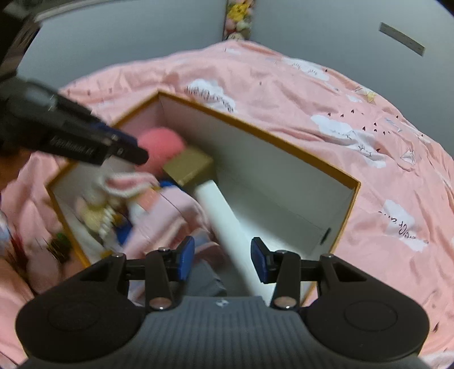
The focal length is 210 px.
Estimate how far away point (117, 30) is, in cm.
97.5
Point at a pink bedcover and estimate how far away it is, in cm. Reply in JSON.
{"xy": [397, 236], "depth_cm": 29.0}
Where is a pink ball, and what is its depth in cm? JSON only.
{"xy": [163, 144], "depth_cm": 27.4}
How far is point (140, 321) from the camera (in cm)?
4.8
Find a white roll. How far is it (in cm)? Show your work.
Position in the image: (234, 241)
Opposite edges: (225, 250), (246, 237)
Apparent size = sqrt((246 - 225)^2 + (250 - 237)^2) = 25 px
Actual size: about 2.5 cm
Distance = focal length * actual size / apparent size = 210 * 2.5 / 25 = 21.0 cm
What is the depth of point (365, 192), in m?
0.345
